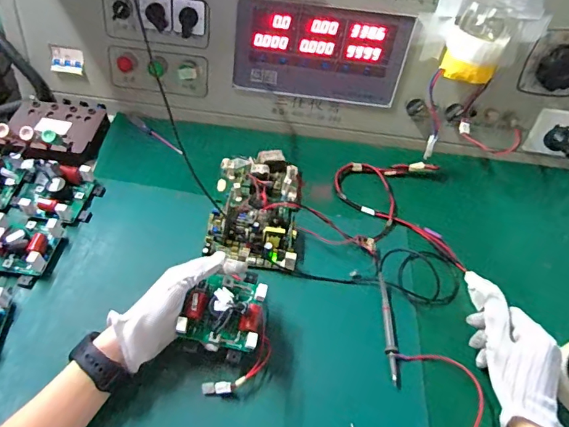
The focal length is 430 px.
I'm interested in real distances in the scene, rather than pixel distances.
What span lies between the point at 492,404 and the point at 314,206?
398 mm

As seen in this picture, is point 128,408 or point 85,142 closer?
point 128,408

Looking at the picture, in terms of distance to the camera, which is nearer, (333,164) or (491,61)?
(491,61)

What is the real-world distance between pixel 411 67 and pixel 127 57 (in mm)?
446

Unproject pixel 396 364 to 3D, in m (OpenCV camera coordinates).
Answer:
(0.128, 0.175, 0.504)

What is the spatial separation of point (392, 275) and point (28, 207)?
0.512 metres

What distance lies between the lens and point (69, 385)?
1.295ft

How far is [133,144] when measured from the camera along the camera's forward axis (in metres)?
0.676

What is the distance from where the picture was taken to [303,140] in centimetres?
74.1

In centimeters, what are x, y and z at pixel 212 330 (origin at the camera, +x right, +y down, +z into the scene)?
(-7.9, 12.6, 45.8)

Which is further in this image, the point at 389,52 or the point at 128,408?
the point at 389,52

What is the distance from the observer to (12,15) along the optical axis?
653 millimetres

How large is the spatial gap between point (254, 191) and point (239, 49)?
0.743ft

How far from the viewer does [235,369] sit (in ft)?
1.575

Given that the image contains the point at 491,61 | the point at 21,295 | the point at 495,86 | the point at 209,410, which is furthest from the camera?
the point at 495,86

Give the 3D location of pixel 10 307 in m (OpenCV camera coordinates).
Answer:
(-0.330, 0.113, 0.491)

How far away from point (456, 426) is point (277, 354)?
203 millimetres

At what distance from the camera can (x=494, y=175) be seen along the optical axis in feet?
2.520

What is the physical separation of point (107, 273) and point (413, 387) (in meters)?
0.396

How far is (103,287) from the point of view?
0.524 meters

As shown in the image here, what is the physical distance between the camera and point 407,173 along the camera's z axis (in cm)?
70.3

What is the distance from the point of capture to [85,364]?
1.313ft

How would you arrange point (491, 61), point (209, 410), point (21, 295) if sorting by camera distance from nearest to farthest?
point (209, 410)
point (21, 295)
point (491, 61)
